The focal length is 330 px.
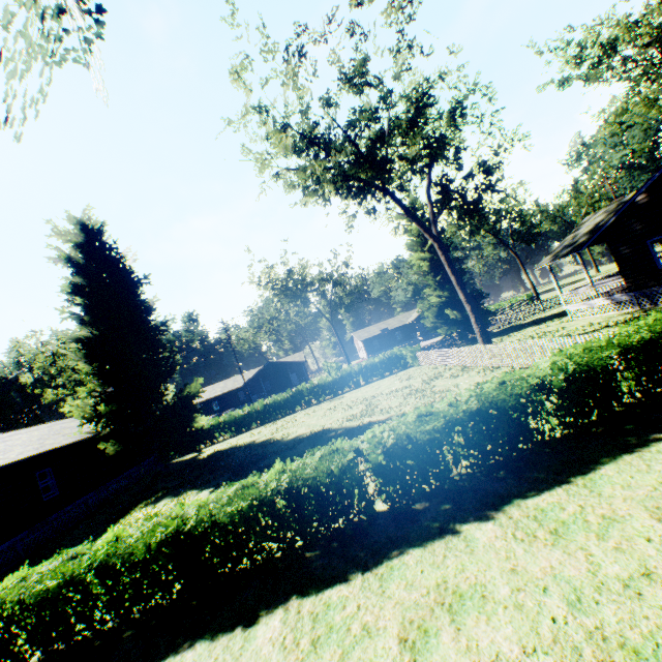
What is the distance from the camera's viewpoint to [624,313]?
19.1 m

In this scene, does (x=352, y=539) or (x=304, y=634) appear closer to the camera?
(x=304, y=634)

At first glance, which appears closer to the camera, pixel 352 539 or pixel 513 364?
pixel 352 539

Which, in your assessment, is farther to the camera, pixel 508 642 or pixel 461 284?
pixel 461 284

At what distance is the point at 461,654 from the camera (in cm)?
391

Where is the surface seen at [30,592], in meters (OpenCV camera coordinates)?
(-5.96, 5.18, 6.56)

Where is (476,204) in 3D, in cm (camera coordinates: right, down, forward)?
(960, -837, 2188)

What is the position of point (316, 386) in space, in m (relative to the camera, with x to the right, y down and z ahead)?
(-1.47, 5.41, 32.38)

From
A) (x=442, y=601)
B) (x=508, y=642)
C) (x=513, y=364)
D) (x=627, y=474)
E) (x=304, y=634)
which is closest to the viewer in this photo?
(x=508, y=642)

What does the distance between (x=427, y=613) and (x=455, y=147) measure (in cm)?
2882

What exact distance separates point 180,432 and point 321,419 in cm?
1166

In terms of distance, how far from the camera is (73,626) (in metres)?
6.71

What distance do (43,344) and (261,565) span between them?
5213 centimetres

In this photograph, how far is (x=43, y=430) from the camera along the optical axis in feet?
75.5

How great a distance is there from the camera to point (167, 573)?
667 centimetres

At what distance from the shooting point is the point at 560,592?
4.20 metres

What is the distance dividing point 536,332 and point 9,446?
3404 cm

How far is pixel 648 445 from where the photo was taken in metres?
6.46

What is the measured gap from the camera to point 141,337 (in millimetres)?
24312

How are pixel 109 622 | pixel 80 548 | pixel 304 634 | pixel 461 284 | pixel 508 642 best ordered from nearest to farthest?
pixel 508 642 → pixel 304 634 → pixel 109 622 → pixel 80 548 → pixel 461 284

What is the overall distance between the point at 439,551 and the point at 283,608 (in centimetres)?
288

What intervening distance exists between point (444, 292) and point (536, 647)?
3148cm

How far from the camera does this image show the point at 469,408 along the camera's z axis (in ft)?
24.6
